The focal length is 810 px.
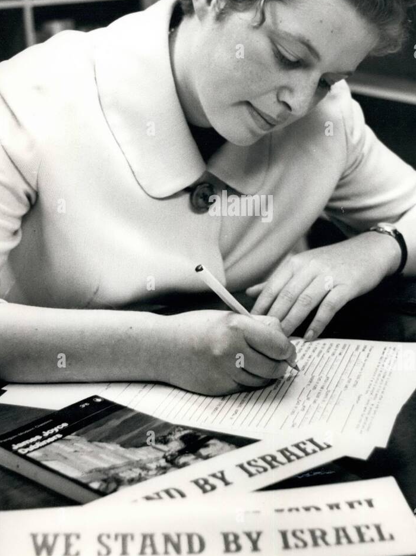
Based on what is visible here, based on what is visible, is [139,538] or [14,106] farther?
[14,106]

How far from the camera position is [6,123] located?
3.58ft

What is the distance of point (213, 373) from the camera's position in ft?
3.25

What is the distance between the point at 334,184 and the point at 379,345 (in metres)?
0.40

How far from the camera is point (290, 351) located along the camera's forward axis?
999 mm

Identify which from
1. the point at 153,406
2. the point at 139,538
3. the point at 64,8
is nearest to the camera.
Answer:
the point at 139,538

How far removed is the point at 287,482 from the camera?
32.3 inches

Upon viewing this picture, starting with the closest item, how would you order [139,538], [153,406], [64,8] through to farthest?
[139,538], [153,406], [64,8]

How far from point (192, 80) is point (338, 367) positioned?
48cm

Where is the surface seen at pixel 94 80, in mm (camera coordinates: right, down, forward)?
(-165, -288, 1169)

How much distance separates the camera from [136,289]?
1.21m

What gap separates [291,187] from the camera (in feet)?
4.54

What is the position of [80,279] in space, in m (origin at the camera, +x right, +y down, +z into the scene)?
(-0.18, 0.00, 1.18)

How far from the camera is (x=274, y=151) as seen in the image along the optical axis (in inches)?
53.1

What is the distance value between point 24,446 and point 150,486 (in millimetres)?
148

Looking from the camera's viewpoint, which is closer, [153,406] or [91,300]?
[153,406]

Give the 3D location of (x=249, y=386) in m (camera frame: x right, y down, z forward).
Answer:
(0.05, 0.13, 1.01)

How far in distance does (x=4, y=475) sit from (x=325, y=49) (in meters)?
0.66

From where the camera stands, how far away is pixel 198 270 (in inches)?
38.6

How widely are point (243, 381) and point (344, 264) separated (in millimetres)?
348

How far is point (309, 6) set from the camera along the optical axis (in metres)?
1.04

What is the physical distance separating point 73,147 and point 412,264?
2.01 ft

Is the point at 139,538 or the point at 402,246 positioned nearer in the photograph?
the point at 139,538
